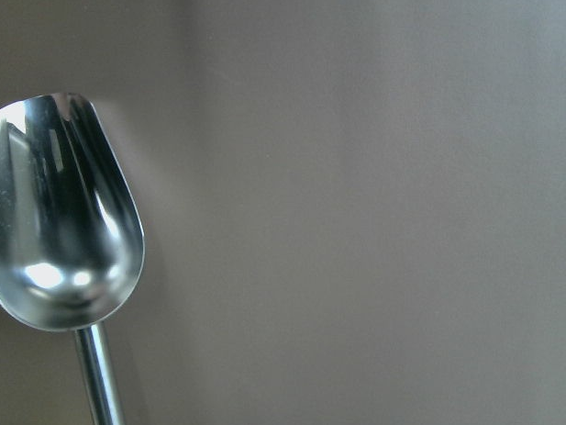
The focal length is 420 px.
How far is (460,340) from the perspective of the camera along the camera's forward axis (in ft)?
1.10

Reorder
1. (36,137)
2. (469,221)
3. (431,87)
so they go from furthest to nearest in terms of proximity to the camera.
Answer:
(469,221) > (431,87) > (36,137)

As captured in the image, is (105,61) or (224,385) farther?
(224,385)

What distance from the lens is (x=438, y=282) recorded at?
324 mm

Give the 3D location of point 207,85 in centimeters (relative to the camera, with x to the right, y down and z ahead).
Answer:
(-5.0, -8.4, 28.2)

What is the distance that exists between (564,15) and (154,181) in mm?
308

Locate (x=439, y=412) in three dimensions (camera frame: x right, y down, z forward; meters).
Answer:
(0.129, 0.164, 0.348)

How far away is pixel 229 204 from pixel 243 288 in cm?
6.4

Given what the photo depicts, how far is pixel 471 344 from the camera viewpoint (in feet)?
1.11

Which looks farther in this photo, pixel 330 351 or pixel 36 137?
pixel 330 351

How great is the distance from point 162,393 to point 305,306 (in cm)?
12.7

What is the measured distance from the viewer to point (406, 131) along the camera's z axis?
0.30 metres

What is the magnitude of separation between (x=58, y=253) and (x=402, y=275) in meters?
0.24

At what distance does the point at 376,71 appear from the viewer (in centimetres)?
28.9

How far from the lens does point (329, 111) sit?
0.958ft

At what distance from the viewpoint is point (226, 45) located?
0.28 metres

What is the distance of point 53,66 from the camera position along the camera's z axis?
0.27 metres

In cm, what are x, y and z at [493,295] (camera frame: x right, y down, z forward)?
(16.4, 6.5, 33.0)

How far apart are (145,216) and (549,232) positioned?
303 millimetres

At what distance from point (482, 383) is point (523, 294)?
8.1 cm

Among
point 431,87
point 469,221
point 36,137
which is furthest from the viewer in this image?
point 469,221

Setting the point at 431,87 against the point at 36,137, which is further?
the point at 431,87

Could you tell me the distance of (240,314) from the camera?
0.32m
